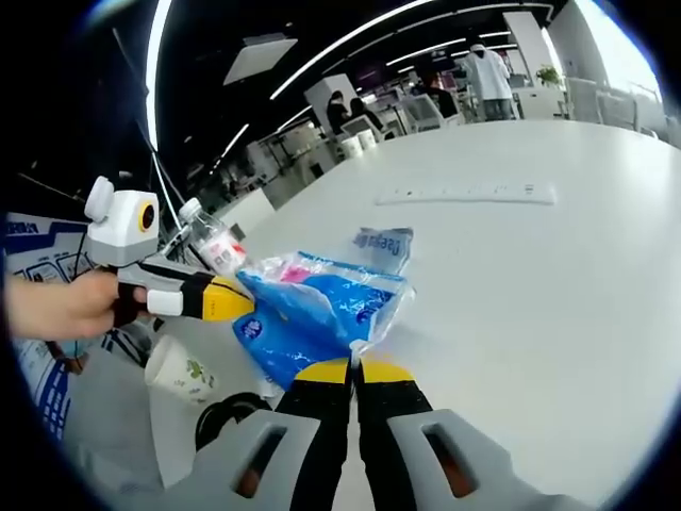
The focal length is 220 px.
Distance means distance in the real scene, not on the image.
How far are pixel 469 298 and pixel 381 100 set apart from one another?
11.807ft

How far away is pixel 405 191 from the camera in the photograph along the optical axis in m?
0.382

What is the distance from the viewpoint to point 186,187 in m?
3.750

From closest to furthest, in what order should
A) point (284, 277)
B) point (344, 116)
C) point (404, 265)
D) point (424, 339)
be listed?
point (424, 339) < point (284, 277) < point (404, 265) < point (344, 116)

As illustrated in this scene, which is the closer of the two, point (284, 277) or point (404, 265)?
point (284, 277)

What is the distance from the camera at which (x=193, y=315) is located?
0.481 feet

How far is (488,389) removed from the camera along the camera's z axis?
105mm

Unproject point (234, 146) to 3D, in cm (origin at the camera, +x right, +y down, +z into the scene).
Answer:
(-263.5, -255.4, 409.1)

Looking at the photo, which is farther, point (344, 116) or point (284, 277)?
point (344, 116)

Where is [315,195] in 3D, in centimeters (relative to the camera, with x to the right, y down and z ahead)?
(-10.6, -19.0, 63.7)

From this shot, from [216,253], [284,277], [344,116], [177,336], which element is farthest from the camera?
[344,116]

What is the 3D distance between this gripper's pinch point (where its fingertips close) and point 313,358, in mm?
40

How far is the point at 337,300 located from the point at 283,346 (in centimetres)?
5.4

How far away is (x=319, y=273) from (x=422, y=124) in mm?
2696

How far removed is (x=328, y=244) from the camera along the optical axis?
1.160 feet

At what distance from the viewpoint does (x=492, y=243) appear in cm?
19.8

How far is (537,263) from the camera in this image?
15.1 centimetres

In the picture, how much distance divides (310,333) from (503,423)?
139 mm

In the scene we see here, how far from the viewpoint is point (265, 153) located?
14.643ft

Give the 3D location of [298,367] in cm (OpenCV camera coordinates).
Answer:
(-3.6, 7.4, 13.7)

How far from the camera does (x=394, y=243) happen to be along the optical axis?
233mm

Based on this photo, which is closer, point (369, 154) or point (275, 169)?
point (369, 154)

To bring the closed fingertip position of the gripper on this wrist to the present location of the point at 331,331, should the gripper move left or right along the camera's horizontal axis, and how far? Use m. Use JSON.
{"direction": "left", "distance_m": 0.023}

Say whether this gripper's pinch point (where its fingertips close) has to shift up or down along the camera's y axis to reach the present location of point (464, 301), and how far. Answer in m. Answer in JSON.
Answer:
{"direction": "up", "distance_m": 0.021}

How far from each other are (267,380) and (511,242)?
0.269 metres

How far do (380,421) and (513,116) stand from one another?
294.9 cm

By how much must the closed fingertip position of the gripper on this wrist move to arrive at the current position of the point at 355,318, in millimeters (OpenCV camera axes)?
(-9, -20, 3)
